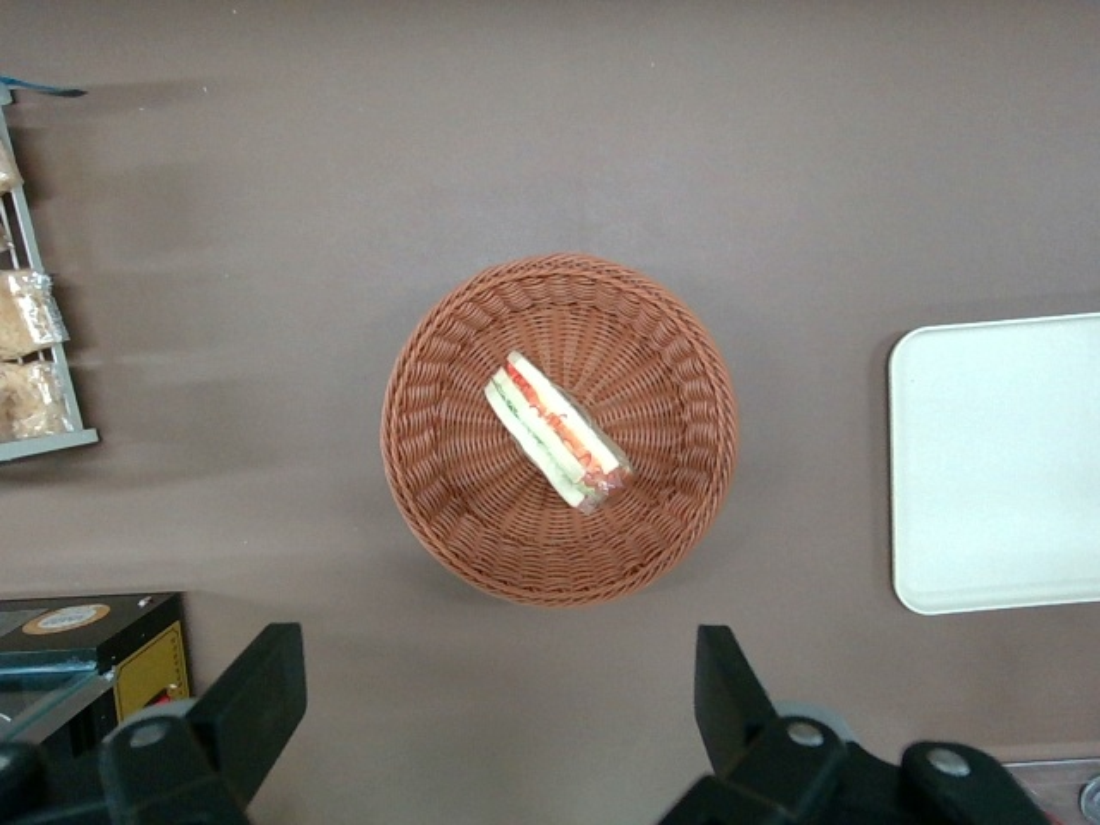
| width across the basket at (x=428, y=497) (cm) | 29.2 |
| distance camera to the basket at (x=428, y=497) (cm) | 57.6 |
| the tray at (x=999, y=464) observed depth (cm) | 60.4 |
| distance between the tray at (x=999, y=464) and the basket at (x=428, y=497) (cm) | 51.5 |
